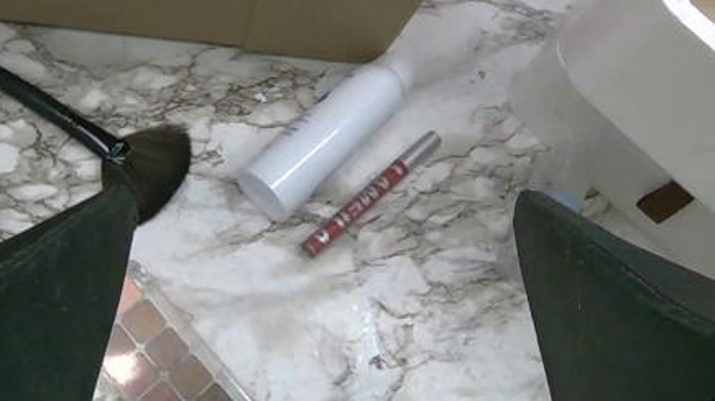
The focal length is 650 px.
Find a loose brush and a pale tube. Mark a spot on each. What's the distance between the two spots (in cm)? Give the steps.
Loose brush: pixel (69, 115), depth ≈ 40.8 cm
Pale tube: pixel (322, 140), depth ≈ 41.7 cm
Gap across the image ≈ 16.2 cm
Depth gap = 41.7 - 40.8 = 0.9 cm
Distance = sqrt(gap across the image^2 + depth gap^2) = sqrt(16.2^2 + 0.9^2) = 16.2 cm
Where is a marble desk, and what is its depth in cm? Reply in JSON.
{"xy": [444, 378], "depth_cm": 41.4}
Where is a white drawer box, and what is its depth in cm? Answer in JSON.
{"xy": [709, 115], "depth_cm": 30.3}
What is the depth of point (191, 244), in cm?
40.6
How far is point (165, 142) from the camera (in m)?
0.42
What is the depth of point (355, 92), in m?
0.44
